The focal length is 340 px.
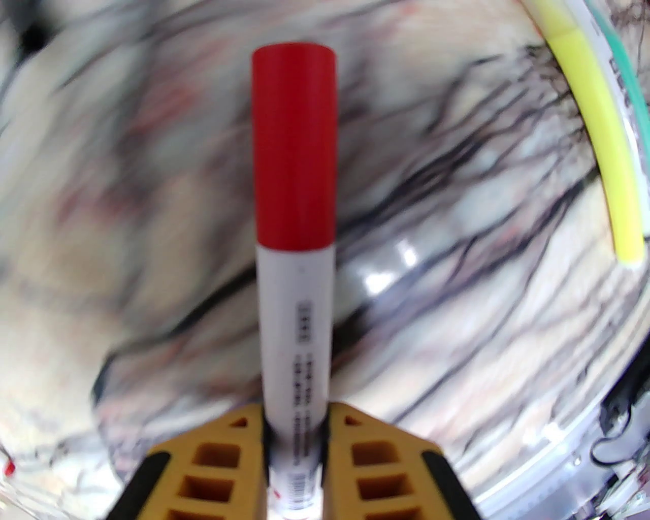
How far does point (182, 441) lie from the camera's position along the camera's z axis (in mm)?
66

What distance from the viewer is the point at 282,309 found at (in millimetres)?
64

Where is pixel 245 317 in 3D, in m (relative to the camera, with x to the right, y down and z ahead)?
(-0.014, 0.018, 0.088)

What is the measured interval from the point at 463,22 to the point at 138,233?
10.4 centimetres

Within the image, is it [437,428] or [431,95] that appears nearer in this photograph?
[431,95]

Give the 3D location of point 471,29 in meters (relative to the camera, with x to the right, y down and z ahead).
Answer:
(0.048, -0.060, 0.066)

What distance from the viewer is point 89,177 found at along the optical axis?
0.075m

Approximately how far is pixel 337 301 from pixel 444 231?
0.112 feet

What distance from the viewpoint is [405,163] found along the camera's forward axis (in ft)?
0.255

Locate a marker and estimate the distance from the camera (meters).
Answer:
(296,325), 0.064 meters

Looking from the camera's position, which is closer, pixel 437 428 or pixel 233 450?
pixel 233 450

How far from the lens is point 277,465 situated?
0.255 feet

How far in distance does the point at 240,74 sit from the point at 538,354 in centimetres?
13.9

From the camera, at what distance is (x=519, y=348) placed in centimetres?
9.9

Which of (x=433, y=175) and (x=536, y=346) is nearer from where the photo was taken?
(x=433, y=175)

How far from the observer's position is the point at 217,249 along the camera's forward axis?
82 millimetres

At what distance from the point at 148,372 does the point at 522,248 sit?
0.123 meters

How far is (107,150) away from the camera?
0.073m
